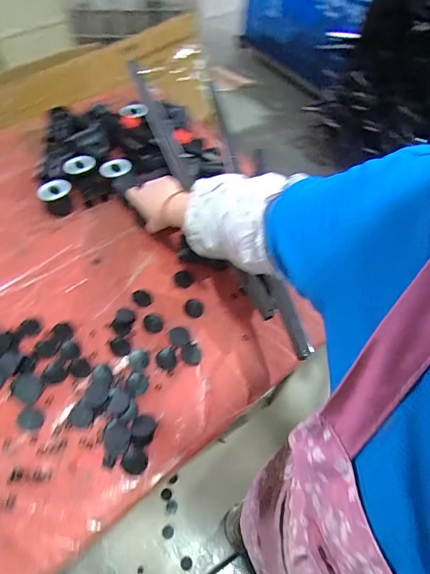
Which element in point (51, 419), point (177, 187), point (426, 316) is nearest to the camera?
point (426, 316)

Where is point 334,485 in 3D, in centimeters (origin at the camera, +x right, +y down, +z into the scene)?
(7.7, 12.8, 24.6)

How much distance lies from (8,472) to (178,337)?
289 millimetres

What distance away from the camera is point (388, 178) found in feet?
0.886

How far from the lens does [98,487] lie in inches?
19.29

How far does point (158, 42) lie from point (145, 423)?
1.042 metres

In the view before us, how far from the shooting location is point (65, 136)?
82.9cm

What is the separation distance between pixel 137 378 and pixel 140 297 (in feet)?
0.473

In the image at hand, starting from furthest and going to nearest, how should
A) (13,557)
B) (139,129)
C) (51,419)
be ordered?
(139,129), (51,419), (13,557)

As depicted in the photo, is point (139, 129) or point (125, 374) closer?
point (125, 374)

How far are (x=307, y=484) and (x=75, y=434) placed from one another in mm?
367

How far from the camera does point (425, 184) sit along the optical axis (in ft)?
0.790

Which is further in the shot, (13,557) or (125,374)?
(125,374)

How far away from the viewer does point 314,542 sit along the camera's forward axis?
0.938ft

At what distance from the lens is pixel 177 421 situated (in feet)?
1.773

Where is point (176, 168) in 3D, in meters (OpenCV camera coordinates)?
(-0.078, -0.240, 0.775)

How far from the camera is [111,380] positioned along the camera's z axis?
0.570 meters

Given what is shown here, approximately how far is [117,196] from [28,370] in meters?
0.385

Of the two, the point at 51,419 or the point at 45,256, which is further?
the point at 45,256

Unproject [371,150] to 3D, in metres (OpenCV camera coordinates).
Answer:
(0.680, -0.590, 1.654)

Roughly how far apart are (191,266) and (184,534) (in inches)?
36.72

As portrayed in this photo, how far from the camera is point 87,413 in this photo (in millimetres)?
545

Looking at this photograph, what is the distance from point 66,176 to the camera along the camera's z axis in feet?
2.442
